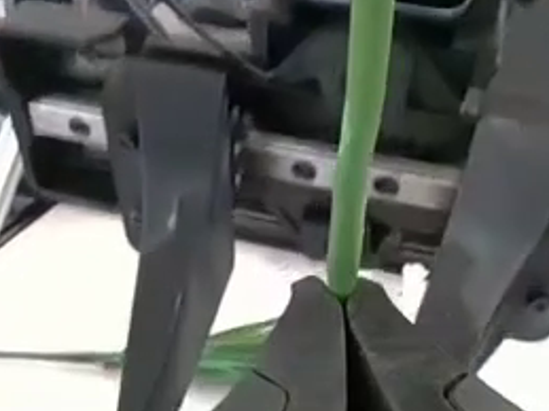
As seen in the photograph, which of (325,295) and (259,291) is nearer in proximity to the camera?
(325,295)

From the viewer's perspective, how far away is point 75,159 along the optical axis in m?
0.187

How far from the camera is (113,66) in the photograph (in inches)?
6.25

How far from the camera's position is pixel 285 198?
175mm

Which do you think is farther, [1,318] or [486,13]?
[1,318]

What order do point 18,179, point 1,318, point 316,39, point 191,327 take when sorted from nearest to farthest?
point 191,327
point 316,39
point 1,318
point 18,179

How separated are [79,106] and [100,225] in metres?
0.406

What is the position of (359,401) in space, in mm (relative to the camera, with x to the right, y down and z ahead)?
(10, 23, 82)

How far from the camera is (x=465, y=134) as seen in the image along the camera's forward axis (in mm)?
161

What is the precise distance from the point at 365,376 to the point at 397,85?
0.321ft

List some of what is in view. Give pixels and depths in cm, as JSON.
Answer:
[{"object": "green stem", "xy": [344, 246], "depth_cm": 10.2}]

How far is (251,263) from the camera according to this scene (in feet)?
1.735

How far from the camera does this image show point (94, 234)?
0.554 metres

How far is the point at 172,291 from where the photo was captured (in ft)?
0.455

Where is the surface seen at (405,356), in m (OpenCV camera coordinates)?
(0.015, 0.017, 0.078)

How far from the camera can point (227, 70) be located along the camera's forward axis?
160mm

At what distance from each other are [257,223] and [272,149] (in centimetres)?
38.7

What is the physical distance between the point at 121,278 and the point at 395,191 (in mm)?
369
